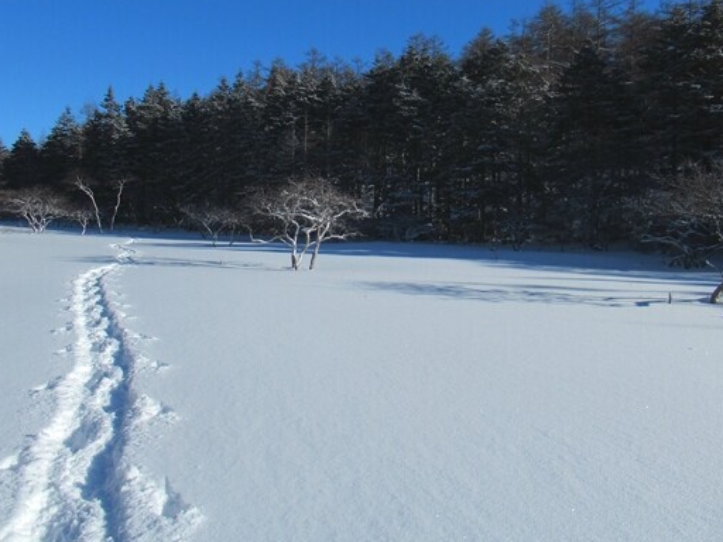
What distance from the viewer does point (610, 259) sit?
24820 millimetres

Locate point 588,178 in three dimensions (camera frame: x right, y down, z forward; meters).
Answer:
(12.81, -5.28, 29.36)

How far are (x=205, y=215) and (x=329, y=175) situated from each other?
30.9 feet

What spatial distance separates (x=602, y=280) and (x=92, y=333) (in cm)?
1499

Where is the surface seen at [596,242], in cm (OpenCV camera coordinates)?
(1308, -165, 2902)

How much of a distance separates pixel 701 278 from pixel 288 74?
43285mm

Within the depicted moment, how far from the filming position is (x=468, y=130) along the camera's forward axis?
33.5m

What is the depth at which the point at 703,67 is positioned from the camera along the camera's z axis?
25194 mm

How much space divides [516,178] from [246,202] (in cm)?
1814

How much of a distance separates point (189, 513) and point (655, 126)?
29777mm

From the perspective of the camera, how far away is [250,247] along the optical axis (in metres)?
31.3

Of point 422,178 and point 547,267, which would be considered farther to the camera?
point 422,178

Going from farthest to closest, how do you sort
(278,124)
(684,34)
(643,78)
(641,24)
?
1. (278,124)
2. (641,24)
3. (643,78)
4. (684,34)

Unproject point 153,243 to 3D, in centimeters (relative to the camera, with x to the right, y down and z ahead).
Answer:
(-1359, -182, 3286)

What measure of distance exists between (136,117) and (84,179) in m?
8.57

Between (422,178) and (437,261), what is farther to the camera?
(422,178)

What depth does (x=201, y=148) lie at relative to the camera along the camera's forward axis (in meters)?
46.4

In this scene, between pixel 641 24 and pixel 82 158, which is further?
pixel 82 158

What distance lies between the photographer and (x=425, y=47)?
1608 inches

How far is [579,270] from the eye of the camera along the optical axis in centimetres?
2003

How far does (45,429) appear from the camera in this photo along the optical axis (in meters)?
4.00

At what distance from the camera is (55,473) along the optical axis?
133 inches

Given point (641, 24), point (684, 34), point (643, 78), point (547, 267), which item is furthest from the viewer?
point (641, 24)
